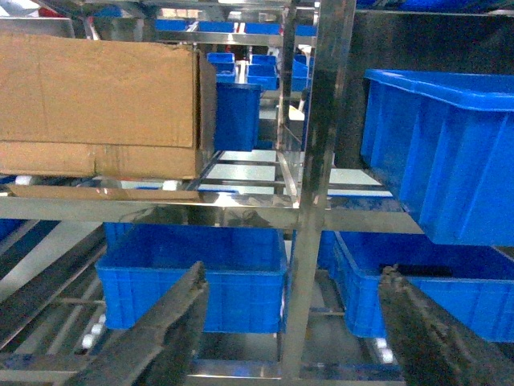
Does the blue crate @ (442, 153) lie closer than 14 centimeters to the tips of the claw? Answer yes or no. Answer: no
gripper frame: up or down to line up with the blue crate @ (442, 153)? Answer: down
